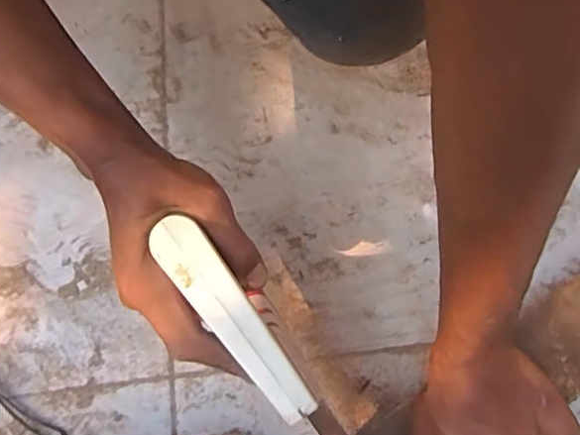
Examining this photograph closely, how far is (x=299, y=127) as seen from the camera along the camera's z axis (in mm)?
508

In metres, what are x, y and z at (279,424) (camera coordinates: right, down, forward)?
(-0.006, 0.150, 0.435)

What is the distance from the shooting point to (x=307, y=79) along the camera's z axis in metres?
0.52

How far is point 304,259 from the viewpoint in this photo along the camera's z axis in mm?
471

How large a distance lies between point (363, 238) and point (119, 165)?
196mm

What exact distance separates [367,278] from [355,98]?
15.6 centimetres

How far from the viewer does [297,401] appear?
1.005ft

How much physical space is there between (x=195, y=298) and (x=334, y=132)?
0.23 m

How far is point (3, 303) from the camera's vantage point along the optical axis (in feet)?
1.64

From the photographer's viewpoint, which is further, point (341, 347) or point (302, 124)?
point (302, 124)

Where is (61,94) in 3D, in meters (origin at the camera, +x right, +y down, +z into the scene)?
(-0.121, -0.066, 0.351)

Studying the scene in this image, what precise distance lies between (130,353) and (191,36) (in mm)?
275

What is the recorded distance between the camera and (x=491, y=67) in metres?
0.21

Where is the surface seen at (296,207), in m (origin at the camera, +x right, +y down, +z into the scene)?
(0.008, -0.007, 0.486)

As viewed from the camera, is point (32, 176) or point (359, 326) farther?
point (32, 176)

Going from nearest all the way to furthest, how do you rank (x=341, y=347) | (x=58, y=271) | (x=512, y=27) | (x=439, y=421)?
(x=512, y=27)
(x=439, y=421)
(x=341, y=347)
(x=58, y=271)

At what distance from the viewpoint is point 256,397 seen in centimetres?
44.3

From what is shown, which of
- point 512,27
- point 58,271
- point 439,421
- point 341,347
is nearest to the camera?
point 512,27

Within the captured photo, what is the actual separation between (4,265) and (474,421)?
0.38 meters

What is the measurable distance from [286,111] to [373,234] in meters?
0.13

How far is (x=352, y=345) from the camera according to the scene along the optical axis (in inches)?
17.53

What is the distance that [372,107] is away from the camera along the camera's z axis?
50.5 centimetres
